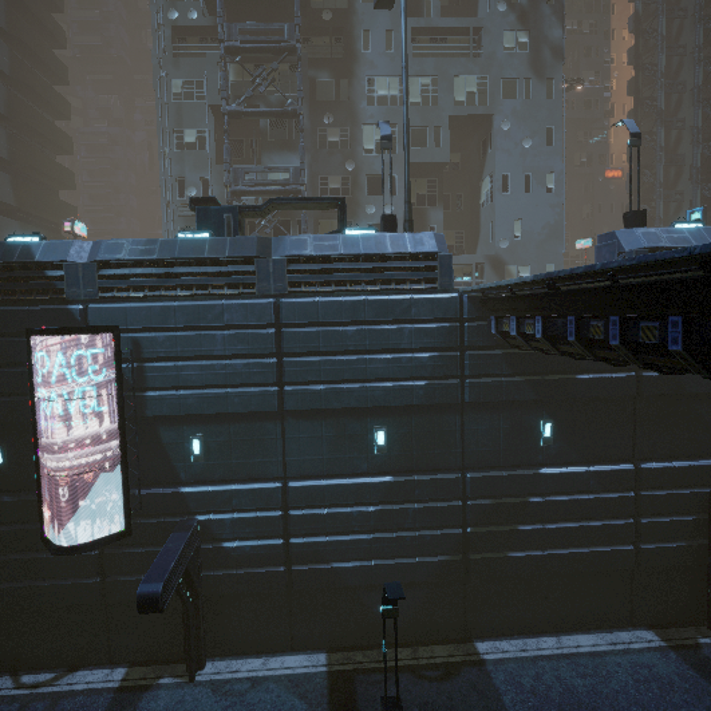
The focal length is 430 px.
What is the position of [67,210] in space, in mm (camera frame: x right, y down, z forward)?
(-24616, -12365, 34816)

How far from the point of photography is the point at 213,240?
45.6 feet

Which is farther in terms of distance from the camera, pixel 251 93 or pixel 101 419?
pixel 251 93

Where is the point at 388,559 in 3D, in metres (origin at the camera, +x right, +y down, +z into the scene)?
(1.09, 6.83, 14.78)

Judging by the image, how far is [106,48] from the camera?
50954 mm

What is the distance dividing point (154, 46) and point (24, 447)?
28.4 m

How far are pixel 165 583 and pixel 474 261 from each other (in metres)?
24.9

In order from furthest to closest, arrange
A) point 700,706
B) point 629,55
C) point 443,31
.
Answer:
point 629,55
point 443,31
point 700,706

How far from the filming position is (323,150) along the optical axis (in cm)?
2685

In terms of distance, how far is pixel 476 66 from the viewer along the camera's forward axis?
27.4 metres

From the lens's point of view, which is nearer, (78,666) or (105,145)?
(78,666)

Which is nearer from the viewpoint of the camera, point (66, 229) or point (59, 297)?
point (59, 297)

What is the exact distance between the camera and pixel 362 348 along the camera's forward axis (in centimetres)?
1390

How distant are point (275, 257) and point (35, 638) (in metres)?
14.7

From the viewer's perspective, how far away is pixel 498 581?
15408mm

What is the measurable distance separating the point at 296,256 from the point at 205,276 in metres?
3.05

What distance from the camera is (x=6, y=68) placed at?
90.2ft

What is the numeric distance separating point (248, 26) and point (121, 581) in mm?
27780

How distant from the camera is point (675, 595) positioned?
53.1 feet

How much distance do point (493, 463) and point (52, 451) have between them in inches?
569

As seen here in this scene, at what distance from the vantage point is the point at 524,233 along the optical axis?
28.8 metres

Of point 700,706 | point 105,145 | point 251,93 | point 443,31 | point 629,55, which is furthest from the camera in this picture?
point 105,145

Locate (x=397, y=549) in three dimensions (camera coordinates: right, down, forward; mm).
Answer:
(1346, 6464, 14671)
